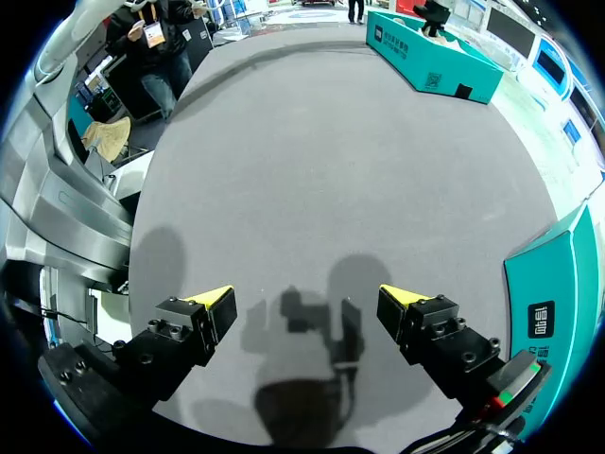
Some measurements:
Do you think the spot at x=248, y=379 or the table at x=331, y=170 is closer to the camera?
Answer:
The spot at x=248, y=379
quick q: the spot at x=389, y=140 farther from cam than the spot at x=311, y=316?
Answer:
Yes
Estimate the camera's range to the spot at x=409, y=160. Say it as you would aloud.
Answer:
Eleven inches
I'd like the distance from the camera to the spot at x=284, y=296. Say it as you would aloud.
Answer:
Eight inches
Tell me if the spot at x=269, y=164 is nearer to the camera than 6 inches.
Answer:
No
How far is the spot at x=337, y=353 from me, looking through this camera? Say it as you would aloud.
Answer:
Seven inches
